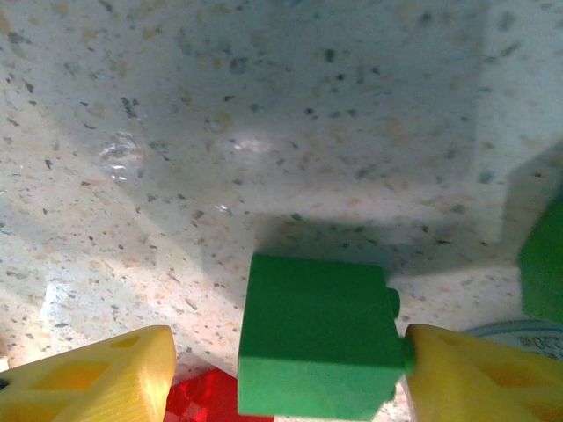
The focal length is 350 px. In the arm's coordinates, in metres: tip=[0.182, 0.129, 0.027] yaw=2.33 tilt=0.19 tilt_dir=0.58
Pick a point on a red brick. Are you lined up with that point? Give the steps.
Red brick: at (199, 396)
Where the gripper would land: (287, 342)
Error right in the image ≈ -0.037 m
Error up in the image ≈ -0.060 m
Image right, in the arm's axes = (cos(yaw), sin(yaw)) = (cos(2.33), sin(2.33)) = (-0.688, 0.725)
Image up, in the arm's axes = (-sin(yaw), cos(yaw)) = (-0.725, -0.688)
Move = error right × image right + error up × image up = -0.037 × (-0.688, 0.725) + (-0.060) × (-0.725, -0.688) = (0.069, 0.014) m
New position = tip + move = (0.182, 0.129) + (0.069, 0.014) = (0.251, 0.143) m
Distance to move = √(0.069² + 0.014²) = 0.070 m
Lined up (within 0.02 m)? 0.070 ≥ 0.02, so no
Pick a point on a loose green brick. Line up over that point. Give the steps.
Loose green brick: at (313, 329)
Where the gripper would land: (287, 342)
Error right in the image ≈ 0.006 m
Error up in the image ≈ 0.012 m
Image right, in the arm's axes = (cos(yaw), sin(yaw)) = (cos(2.33), sin(2.33)) = (-0.688, 0.725)
Image up, in the arm's axes = (-sin(yaw), cos(yaw)) = (-0.725, -0.688)
Move = error right × image right + error up × image up = 0.006 × (-0.688, 0.725) + 0.012 × (-0.725, -0.688) = (-0.013, -0.004) m
New position = tip + move = (0.182, 0.129) + (-0.013, -0.004) = (0.169, 0.125) m
Distance to move = √((-0.013)² + (-0.004)²) = 0.014 m
Lined up already (within 0.02 m)? 0.014 < 0.02, so yes
